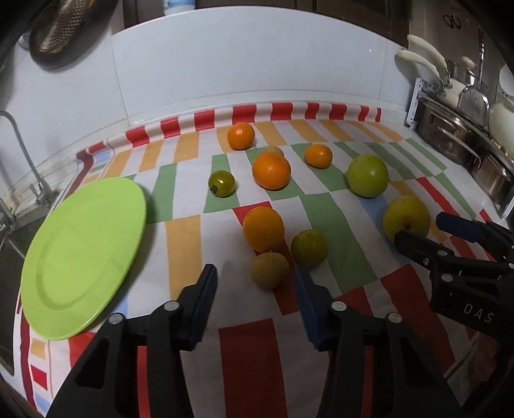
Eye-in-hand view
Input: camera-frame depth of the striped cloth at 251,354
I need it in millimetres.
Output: Approximately 105 millimetres.
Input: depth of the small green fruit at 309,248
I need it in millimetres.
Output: Approximately 135 millimetres.
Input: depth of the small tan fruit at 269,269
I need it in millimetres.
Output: Approximately 126 millimetres.
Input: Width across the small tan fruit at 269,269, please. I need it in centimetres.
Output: Approximately 2.7 centimetres.
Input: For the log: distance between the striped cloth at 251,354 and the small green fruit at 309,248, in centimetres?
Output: Approximately 8.3 centimetres.
